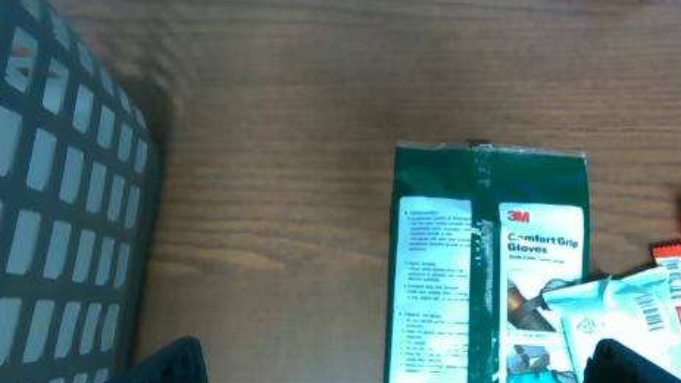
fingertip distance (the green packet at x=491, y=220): 24.8 cm
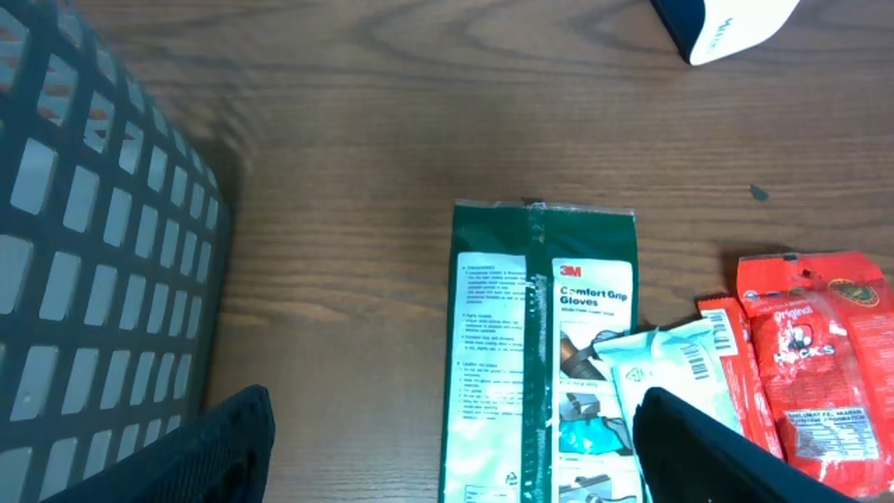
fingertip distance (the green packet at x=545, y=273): 24.8 cm
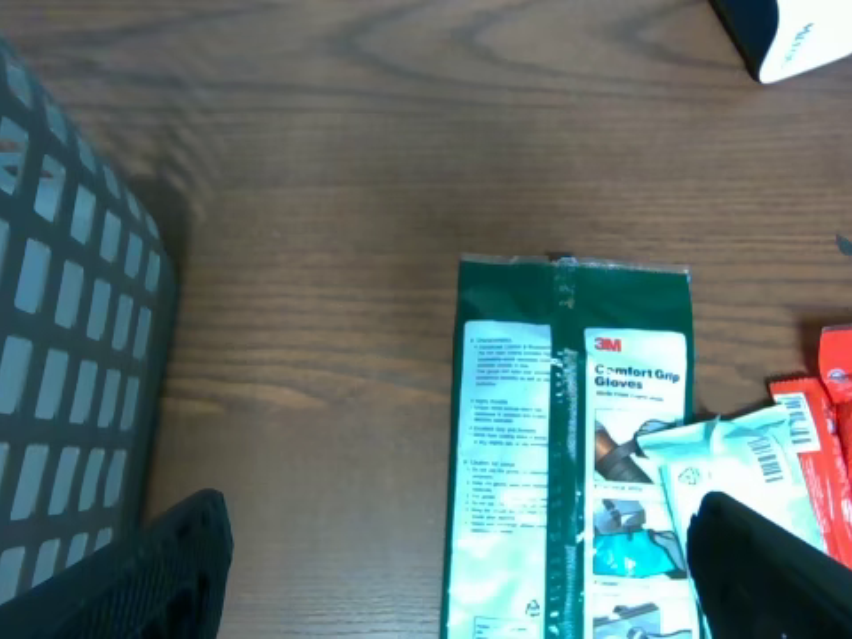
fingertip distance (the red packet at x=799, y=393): 29.9 cm
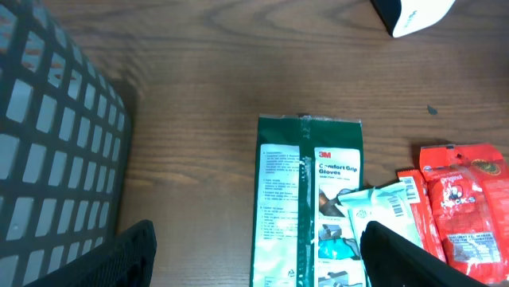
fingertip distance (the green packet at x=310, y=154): 24.9 cm
